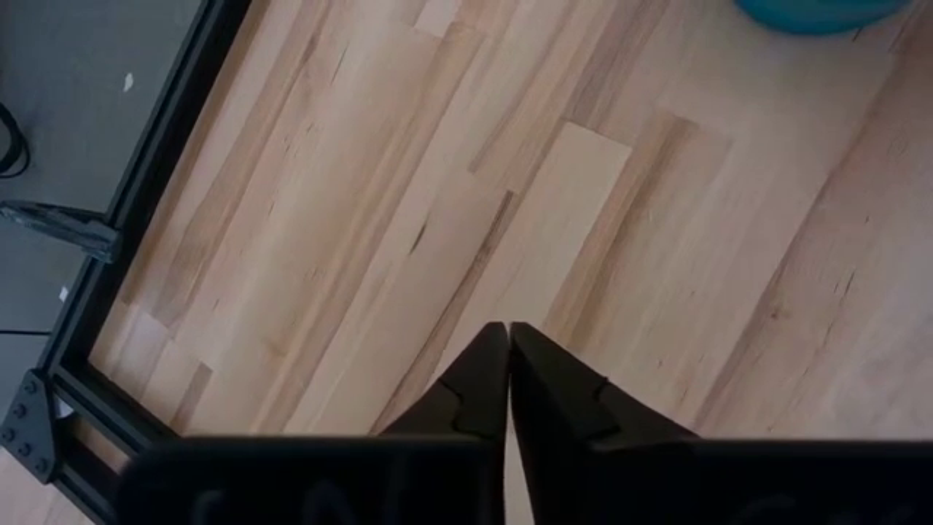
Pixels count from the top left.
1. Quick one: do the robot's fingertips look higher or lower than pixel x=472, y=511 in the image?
Higher
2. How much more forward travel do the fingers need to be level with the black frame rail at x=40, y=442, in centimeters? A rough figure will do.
18 centimeters
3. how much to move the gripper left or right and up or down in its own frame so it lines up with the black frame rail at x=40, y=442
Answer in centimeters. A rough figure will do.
Left 33 centimeters and down 18 centimeters
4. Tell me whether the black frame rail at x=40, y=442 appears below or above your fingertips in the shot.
Below
